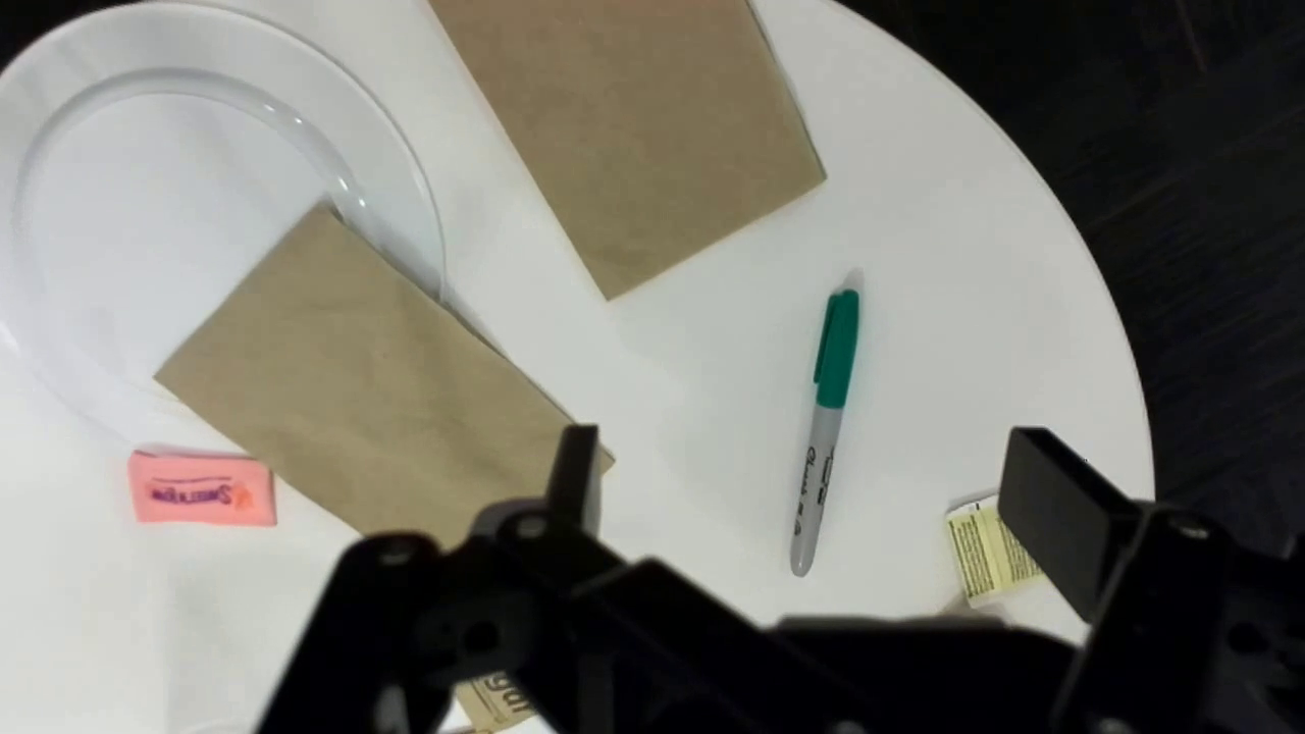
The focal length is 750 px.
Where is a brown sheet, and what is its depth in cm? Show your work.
Location: (378, 378)
Edge pixels: (234, 288), (489, 502)
Size in pixels = √((489 - 234)² + (502 - 288)²) = 333 px
Real size ≈ 13.5 cm
Distance from the camera = focal length × real size / size in pixels = 750 × 13.5 / 333 = 30.4 cm
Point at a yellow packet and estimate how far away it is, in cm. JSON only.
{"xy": [983, 556], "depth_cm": 35.4}
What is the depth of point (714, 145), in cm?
29.2
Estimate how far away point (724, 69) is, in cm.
28.4
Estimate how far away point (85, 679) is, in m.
0.355
